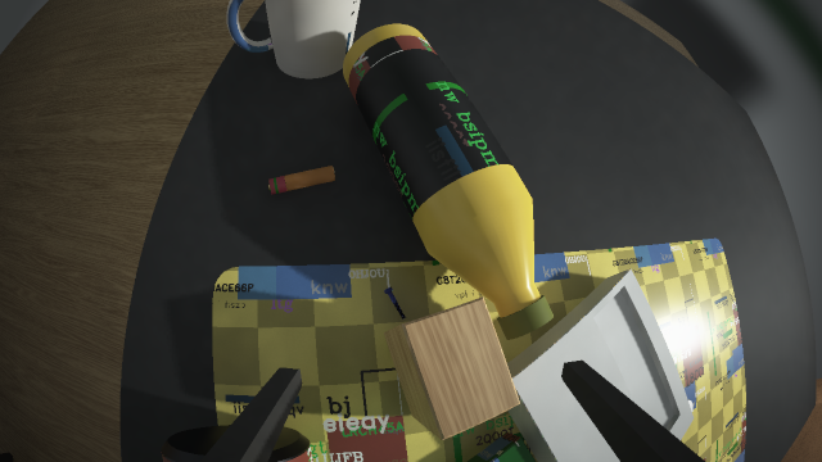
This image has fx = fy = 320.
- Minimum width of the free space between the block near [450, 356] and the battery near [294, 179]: 10.4 cm
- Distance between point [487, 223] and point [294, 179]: 12.5 cm
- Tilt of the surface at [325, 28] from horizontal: 87°
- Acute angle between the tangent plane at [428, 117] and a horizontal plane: 25°
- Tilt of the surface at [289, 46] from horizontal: 86°
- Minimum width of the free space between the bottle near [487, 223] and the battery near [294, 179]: 3.2 cm
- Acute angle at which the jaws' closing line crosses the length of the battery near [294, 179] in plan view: 19°
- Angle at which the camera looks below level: 65°
